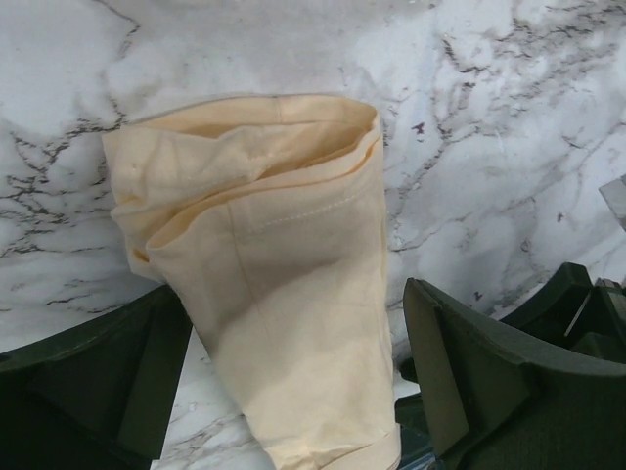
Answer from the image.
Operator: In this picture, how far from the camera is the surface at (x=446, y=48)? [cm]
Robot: about 16.0 cm
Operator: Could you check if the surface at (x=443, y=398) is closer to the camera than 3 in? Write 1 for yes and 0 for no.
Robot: 0
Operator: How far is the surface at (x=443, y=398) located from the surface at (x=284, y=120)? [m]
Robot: about 0.104 m
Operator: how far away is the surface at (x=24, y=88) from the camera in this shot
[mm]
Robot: about 105 mm
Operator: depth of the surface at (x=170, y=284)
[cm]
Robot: about 12.7 cm
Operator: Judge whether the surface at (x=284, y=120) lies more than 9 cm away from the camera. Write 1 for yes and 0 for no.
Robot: 1
